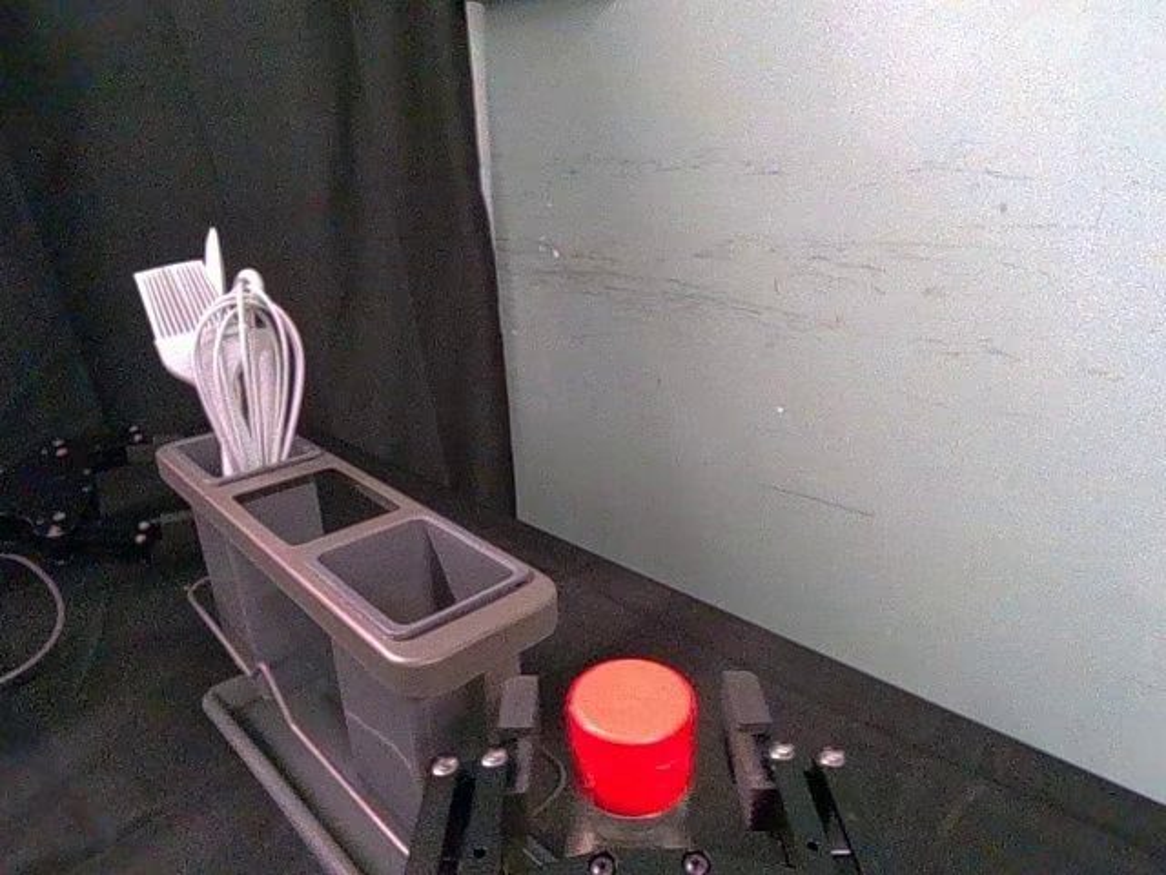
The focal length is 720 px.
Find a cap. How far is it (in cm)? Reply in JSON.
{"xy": [633, 739], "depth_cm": 14.0}
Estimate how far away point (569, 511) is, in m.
1.028
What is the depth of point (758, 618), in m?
0.859
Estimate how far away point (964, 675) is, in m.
0.702
